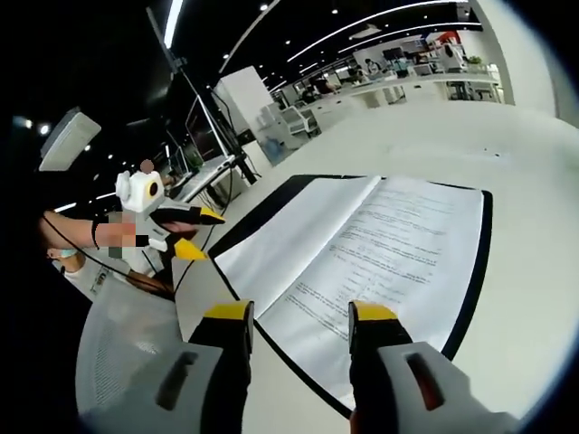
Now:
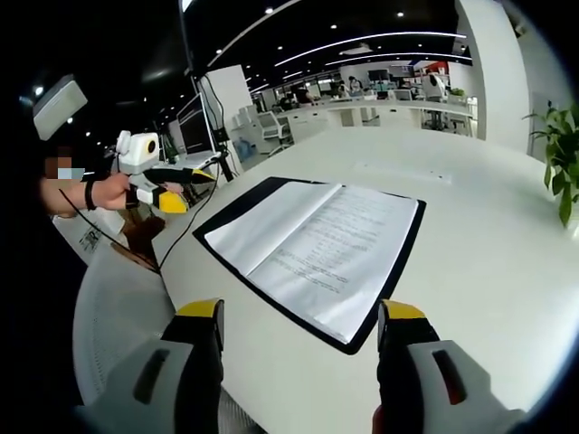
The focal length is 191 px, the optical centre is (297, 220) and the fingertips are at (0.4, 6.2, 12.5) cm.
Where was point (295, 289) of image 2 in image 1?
[319, 349]
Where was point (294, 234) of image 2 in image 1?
[320, 258]
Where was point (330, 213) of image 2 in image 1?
[369, 222]
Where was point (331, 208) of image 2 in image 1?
[370, 213]
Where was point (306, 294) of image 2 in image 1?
[334, 357]
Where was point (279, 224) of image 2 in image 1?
[301, 242]
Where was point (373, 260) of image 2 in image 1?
[437, 296]
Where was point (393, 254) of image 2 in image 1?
[463, 282]
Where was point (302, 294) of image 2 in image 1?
[329, 357]
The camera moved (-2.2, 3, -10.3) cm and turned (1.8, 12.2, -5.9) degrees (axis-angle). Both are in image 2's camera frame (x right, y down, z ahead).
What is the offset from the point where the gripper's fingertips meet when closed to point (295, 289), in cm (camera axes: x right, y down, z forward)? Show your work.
Match in image 1: (319, 349)
Lens distortion: too large to triangulate
Depth by eye ≈ 24.7 cm
Right of the camera ≈ -0.3 cm
Down from the camera ≈ 9.3 cm
Offset = (right, down, depth) - fingertips = (-0.3, 9.3, 24.7) - (0.4, 6.2, 12.5) = (-0.7, 3.1, 12.2) cm
If I closed now, would that point be between the fingertips? no
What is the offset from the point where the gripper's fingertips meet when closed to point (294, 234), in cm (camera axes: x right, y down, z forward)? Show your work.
Match in image 1: (320, 258)
Lens distortion: small
Without the rotation = (320, 258) rotated by (-1.8, -12.2, 5.9) degrees = (275, 264)
Shift in y = 264 - 234 = 30 px
Pixels from centre = 264 - 220 = 44 px
Depth = (focal length * move down - pixels from centre * move ahead) / shift = (191 * 3 - 44 * (-10.3)) / 30 = (573 - (-453.2)) / 30 = 1026.2 / 30 = 34.2 cm
Right of the camera = (x - centre x) * depth / focal length = (294 - 297) * 34.2 / 191 = -0.5 cm
Down from the camera = (y - centre y) * depth / focal length = (234 - 220) * 34.2 / 191 = 2.5 cm
Offset = (right, down, depth) - fingertips = (-0.5, 2.5, 34.2) - (0.4, 6.2, 12.5) = (-0.9, -3.7, 21.7) cm
If I closed now, would that point be between the fingertips? no
